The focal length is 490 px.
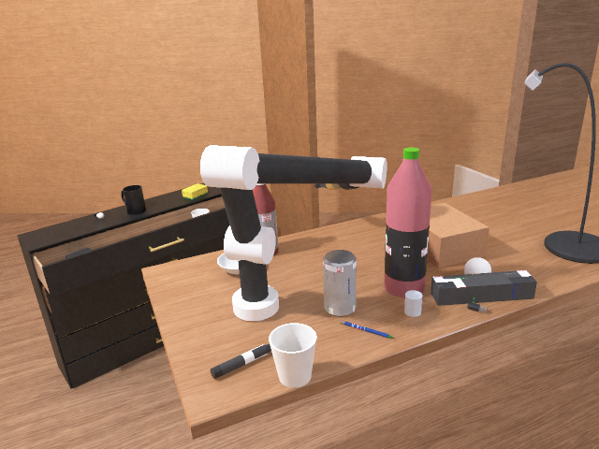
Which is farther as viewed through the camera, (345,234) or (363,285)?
(345,234)

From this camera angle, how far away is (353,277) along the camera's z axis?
3.120ft

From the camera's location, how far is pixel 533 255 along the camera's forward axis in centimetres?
117.3

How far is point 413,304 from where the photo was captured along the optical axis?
3.140ft

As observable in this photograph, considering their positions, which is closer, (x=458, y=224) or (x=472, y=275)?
(x=472, y=275)

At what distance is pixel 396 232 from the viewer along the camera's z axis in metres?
0.980

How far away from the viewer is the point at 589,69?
6.497 ft

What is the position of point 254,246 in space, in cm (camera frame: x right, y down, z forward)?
(-8.5, 4.1, 91.3)

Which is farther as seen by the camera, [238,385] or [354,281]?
[354,281]

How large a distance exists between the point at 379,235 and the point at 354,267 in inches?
15.21

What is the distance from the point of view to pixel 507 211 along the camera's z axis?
1.416 metres

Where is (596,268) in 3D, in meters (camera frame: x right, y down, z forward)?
(0.675, 0.101, 1.105)

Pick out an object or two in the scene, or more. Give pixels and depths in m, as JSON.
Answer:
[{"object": "can", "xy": [340, 282], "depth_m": 0.943}, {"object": "cylinder", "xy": [413, 303], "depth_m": 0.956}, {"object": "box", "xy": [454, 237], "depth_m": 1.118}]

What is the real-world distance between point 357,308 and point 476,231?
359 millimetres

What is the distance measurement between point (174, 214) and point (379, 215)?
1.043m

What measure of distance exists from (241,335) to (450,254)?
0.523m

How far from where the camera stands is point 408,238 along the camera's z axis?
973 mm

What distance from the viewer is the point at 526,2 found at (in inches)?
70.57
